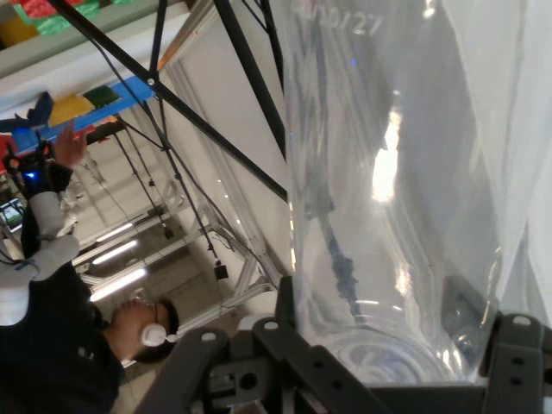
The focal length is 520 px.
point (239,204) camera range: 286 cm.
extra camera distance point (168,200) compared to point (210,76): 256 cm.
point (197,261) depth: 477 cm.
sensor-to-point (510,362) distance: 11 cm.
farther from camera (point (230,186) vs point (43,306)): Point (230,186).
d(point (230,186), point (43,306)): 168 cm.
spatial distance point (510,362) to point (210,76): 231 cm.
